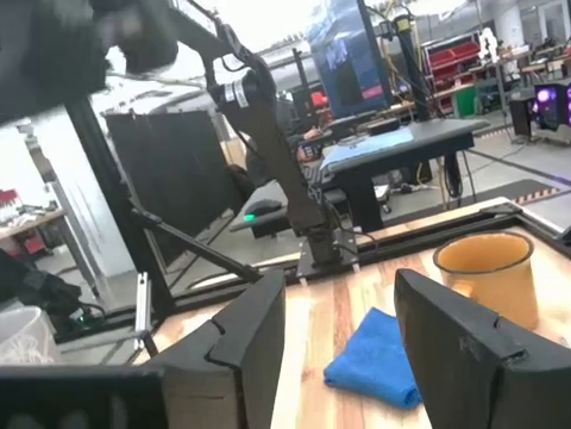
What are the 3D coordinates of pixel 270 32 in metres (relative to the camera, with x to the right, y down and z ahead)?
(-0.171, -2.143, 4.574)

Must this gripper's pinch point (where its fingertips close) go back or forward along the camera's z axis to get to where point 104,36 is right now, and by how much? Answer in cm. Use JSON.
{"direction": "forward", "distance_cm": 12.2}

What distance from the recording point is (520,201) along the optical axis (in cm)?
304.2

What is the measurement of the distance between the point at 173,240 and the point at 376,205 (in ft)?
1.95

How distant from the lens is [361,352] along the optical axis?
481 millimetres

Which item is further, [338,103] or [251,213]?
[338,103]

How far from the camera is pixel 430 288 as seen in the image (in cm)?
8.8

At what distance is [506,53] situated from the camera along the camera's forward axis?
16.359ft

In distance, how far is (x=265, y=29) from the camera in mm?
4554

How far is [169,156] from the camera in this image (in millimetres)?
4115

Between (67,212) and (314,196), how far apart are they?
12.537 feet

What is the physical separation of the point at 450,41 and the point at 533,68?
1.12 metres

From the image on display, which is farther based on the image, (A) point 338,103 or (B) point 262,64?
(A) point 338,103

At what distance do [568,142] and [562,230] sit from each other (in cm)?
438.2

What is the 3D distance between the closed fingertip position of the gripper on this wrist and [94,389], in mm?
79

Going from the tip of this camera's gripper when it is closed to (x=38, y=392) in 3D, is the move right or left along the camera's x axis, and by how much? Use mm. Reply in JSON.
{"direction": "left", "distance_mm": 39}

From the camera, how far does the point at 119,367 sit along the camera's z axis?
0.04 m

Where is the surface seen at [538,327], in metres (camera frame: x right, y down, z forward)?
(0.299, 0.133, 0.439)

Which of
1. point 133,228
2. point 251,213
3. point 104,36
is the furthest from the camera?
point 251,213

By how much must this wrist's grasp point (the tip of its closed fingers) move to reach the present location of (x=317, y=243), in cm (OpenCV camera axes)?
(4.8, 3.9, 66.3)

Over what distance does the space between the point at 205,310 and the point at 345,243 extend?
320mm

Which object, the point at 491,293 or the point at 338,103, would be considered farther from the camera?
the point at 338,103

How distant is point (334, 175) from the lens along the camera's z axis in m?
1.09

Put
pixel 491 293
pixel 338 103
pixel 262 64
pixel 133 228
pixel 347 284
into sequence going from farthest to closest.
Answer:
pixel 338 103, pixel 133 228, pixel 347 284, pixel 262 64, pixel 491 293

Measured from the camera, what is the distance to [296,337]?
595mm

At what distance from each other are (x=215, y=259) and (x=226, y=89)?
37.0 centimetres

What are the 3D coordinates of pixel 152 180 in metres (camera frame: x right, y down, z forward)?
(-1.278, -0.328, 3.799)
